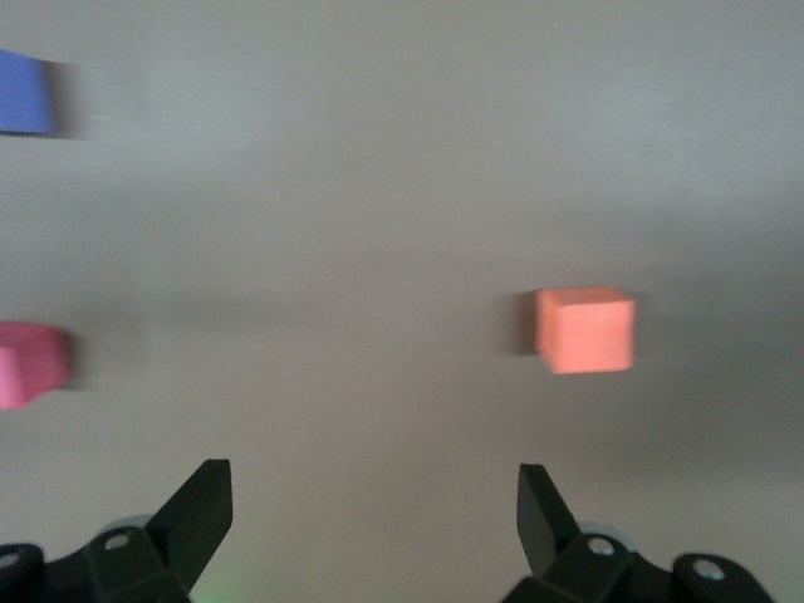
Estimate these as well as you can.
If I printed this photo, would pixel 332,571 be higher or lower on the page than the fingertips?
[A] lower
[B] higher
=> [A]
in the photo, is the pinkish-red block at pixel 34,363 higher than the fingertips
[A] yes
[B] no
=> [A]
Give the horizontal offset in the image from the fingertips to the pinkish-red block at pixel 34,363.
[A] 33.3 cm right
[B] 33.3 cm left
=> [B]
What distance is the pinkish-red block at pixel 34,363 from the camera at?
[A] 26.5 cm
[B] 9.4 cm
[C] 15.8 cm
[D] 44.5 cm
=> [D]
